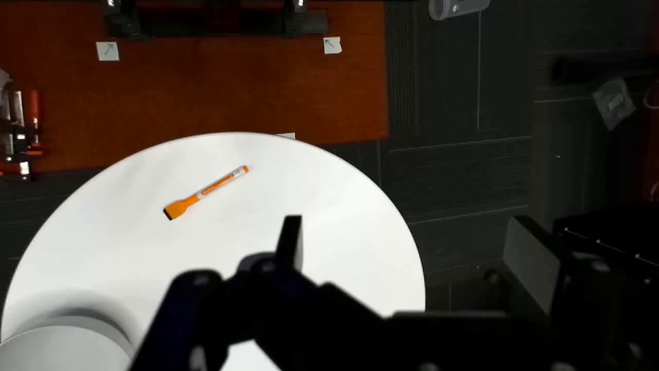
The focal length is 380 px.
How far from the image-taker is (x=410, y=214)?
1.443m

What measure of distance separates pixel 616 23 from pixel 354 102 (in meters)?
1.193

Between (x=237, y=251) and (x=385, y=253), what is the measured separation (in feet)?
0.771

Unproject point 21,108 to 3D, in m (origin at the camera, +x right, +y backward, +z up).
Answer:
(-0.839, -1.022, 0.213)

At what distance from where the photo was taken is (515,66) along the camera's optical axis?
1456 millimetres

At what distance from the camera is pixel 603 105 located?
1613mm

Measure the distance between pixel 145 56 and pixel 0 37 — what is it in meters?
0.353

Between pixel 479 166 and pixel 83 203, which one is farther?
pixel 479 166

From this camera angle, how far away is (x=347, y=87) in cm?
128.6

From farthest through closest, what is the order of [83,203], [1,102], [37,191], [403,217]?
[403,217] > [37,191] > [1,102] > [83,203]

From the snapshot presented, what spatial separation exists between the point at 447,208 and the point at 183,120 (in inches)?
39.69

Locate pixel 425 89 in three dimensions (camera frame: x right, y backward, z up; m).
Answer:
(0.337, -1.364, 0.353)

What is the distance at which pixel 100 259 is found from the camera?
49.9 centimetres

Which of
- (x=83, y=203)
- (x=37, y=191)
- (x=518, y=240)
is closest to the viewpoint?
(x=518, y=240)

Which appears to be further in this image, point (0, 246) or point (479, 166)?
point (479, 166)

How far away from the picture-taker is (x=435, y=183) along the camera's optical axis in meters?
1.446

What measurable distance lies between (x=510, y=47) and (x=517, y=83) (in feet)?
0.450

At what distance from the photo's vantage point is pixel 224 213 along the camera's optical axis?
0.529m

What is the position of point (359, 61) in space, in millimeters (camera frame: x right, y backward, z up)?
(95, -1279, 427)

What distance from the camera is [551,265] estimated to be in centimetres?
12.7

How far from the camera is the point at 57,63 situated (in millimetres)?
1055

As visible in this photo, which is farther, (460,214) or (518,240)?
(460,214)

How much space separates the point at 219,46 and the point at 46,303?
2.906 feet
